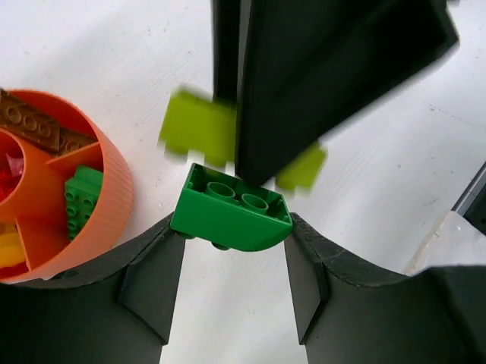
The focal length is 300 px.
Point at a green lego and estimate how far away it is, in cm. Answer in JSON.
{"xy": [220, 210], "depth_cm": 11.6}
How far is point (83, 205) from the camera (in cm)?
23.6
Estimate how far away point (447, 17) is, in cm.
8.5
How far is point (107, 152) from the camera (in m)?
0.229
